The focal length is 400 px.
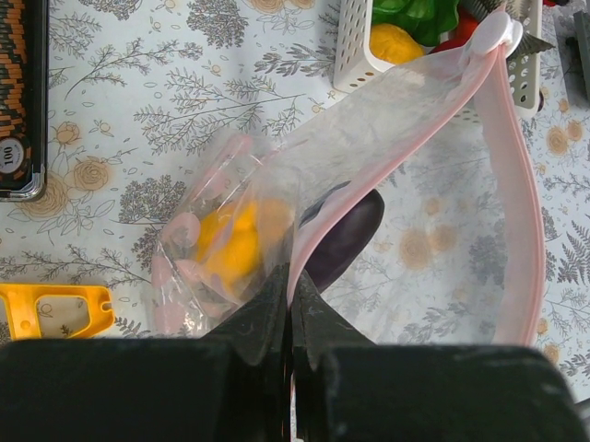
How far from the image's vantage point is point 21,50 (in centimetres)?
29.7

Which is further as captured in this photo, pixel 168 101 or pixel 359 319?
pixel 359 319

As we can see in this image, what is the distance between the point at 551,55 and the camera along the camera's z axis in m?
0.548

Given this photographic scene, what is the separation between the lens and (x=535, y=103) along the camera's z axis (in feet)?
1.321

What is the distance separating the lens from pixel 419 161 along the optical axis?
1.496ft

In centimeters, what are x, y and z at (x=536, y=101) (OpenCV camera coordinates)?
(24.7, -12.2, 40.3)

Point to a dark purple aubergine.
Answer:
(345,239)

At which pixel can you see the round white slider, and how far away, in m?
(492, 32), 0.144 m

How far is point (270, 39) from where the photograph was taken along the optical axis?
0.405 m

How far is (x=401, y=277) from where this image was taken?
1.423 feet

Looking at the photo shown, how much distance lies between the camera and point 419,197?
1.481 feet

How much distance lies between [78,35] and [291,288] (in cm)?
34.6

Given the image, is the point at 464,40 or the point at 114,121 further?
the point at 464,40

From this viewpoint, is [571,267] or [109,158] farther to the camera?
[571,267]

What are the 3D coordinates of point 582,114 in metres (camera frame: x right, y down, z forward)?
(0.409, -0.151, 0.560)

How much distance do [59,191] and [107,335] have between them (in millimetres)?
127

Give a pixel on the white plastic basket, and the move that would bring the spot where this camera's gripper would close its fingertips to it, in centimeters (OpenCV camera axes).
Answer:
[349, 55], offset (5.5, -18.0, 23.5)

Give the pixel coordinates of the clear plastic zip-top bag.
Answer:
[418,120]

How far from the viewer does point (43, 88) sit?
0.306m

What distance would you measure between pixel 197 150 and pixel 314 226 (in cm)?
27.1

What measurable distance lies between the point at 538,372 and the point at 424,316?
0.436 metres
